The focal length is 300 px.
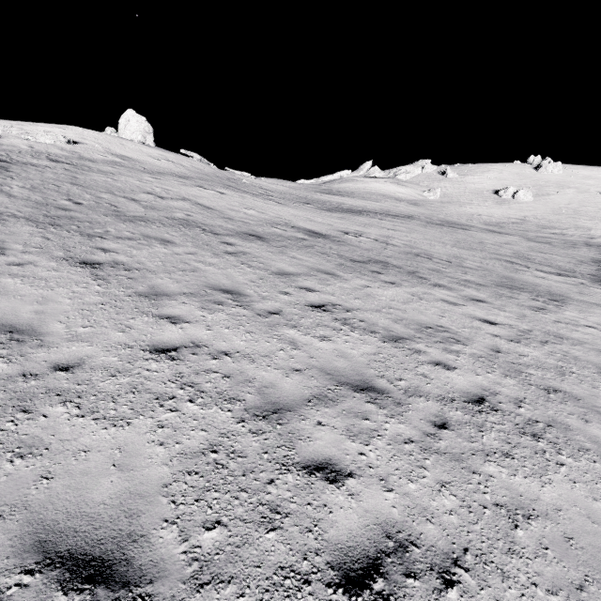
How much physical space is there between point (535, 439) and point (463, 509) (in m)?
2.44

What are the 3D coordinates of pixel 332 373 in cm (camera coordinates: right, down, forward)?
(61, 137, 566)

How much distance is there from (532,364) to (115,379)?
9.11m

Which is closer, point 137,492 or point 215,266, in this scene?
point 137,492

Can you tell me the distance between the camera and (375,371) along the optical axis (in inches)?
236

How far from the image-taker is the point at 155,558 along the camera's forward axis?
2.64 metres

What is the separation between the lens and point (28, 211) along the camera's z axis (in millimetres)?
9836

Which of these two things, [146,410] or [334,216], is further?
[334,216]

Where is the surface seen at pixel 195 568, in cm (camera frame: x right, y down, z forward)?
(-92, 235, 263)

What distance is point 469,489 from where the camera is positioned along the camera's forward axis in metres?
3.91

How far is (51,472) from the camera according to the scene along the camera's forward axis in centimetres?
309

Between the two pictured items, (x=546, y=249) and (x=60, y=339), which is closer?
(x=60, y=339)

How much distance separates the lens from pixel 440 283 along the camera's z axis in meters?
12.3

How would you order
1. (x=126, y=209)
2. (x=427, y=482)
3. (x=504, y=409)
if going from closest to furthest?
(x=427, y=482) < (x=504, y=409) < (x=126, y=209)

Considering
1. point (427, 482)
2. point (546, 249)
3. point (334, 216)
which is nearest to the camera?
point (427, 482)

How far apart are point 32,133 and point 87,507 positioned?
34.7 metres

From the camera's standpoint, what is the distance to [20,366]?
423cm

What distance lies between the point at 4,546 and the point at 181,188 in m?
20.6

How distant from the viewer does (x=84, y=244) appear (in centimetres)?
854

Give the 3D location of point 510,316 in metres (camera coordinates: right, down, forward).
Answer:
(7.24, 0.57, 10.37)

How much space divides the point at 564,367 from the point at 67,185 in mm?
19975

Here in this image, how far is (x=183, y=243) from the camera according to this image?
34.0 feet

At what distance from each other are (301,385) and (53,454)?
3313 millimetres
